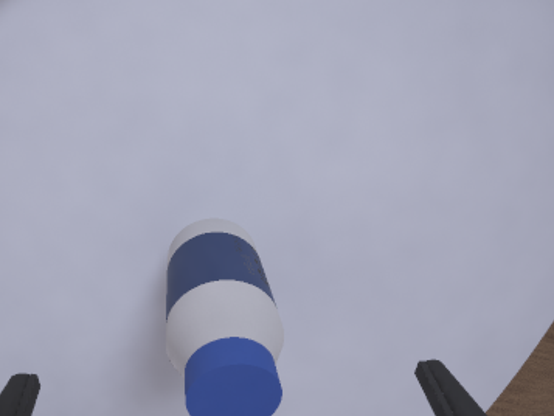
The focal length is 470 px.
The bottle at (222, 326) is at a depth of 14.3 centimeters.
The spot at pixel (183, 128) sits 19.1 centimeters from the camera.
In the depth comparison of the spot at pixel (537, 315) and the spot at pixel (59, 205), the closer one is the spot at pixel (59, 205).
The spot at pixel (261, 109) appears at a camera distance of 19.6 centimeters.
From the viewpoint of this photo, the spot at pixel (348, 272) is 23.6 centimeters away.
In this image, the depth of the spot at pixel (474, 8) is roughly 19.8 centimeters.
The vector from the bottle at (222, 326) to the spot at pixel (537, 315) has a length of 24.8 centimeters.
